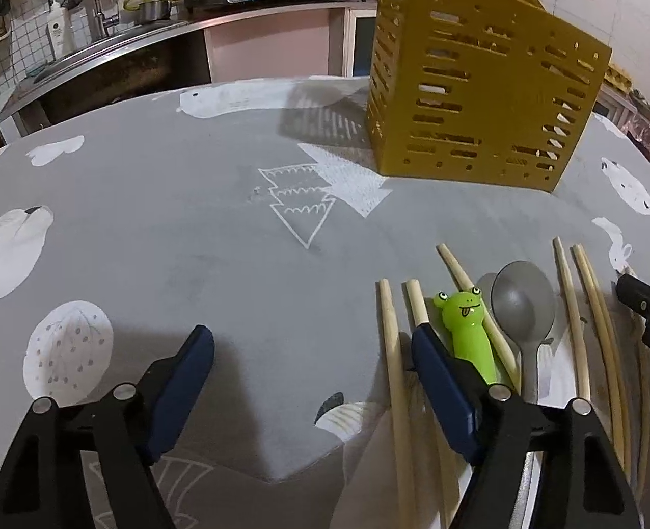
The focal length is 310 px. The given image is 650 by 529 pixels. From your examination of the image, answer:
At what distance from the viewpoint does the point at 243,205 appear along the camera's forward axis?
16.7cm

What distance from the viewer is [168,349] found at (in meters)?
0.117

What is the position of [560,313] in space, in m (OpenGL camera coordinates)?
(0.127, -0.028, -0.133)

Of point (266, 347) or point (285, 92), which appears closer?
point (266, 347)

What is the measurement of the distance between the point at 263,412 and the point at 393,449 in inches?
1.97

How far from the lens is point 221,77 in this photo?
834 mm

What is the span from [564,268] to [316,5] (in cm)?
113.2

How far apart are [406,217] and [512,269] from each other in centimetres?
6.5

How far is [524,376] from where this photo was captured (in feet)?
0.356

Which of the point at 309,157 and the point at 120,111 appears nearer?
the point at 309,157

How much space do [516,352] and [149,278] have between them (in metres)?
0.174

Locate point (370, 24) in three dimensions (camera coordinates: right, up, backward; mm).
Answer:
(206, 1013, -1045)

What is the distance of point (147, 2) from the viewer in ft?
2.439

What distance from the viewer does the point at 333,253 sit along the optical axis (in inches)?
5.94

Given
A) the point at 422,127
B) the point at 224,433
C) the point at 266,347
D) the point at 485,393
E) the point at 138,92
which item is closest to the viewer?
the point at 485,393

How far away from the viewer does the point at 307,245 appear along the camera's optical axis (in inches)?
6.02

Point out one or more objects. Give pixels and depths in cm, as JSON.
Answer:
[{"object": "bench", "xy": [158, 239], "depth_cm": 15.0}, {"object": "yellow holder", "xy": [479, 97], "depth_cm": 14.6}, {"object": "green frog utensil", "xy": [466, 331], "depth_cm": 11.8}]

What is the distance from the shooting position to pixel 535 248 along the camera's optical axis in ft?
0.526
